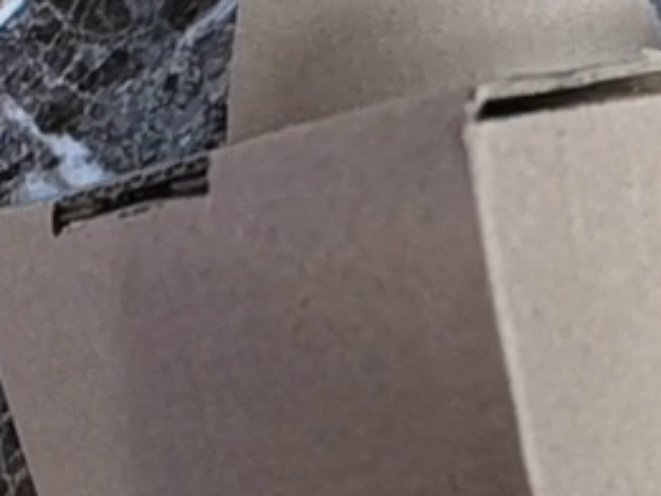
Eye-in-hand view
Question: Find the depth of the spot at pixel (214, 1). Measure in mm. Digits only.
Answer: 174

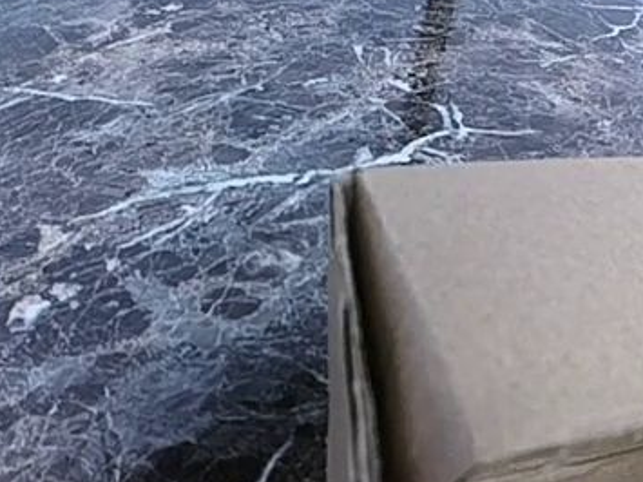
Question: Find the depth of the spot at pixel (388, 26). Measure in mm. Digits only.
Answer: 390

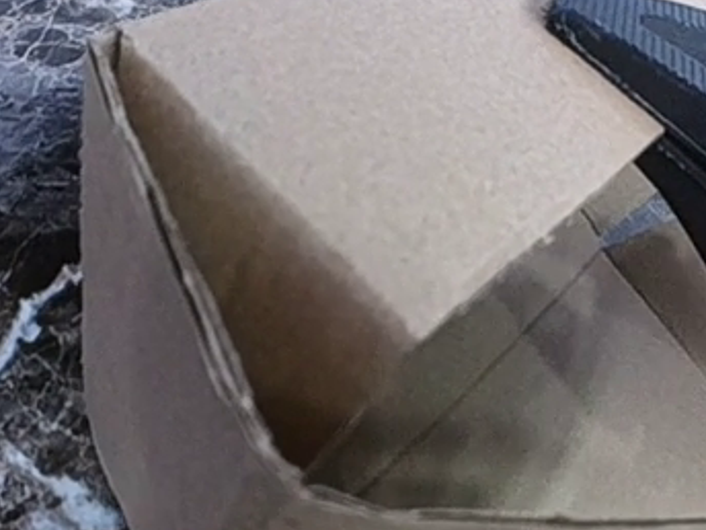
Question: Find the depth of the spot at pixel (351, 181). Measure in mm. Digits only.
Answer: 74

